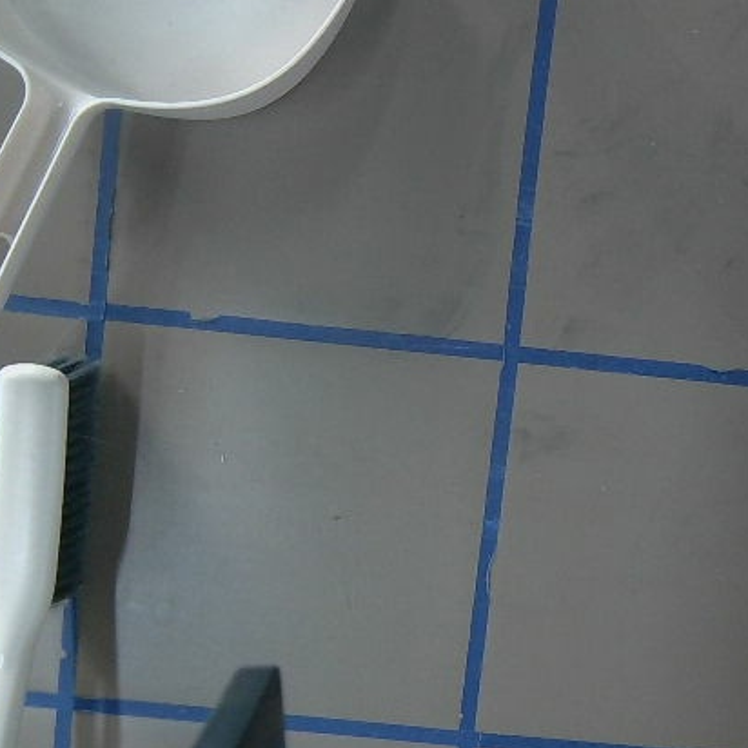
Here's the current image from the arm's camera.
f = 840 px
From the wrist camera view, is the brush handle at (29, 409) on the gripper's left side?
Yes.
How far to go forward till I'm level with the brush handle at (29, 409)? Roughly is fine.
28 centimetres.
